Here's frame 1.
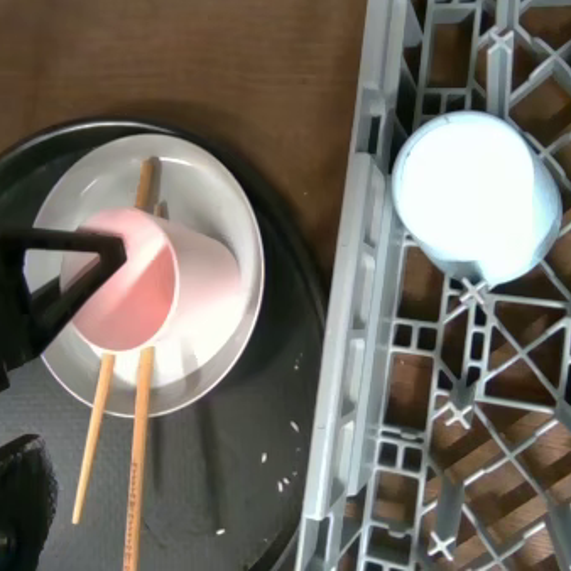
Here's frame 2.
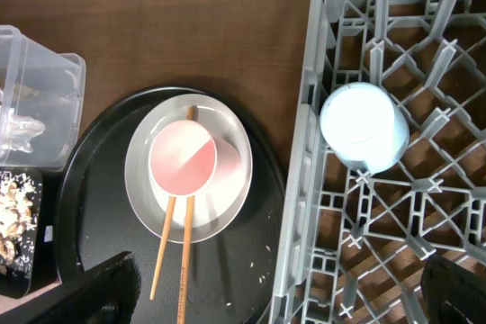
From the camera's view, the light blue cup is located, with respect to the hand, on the right.
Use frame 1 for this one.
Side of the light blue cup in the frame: right.
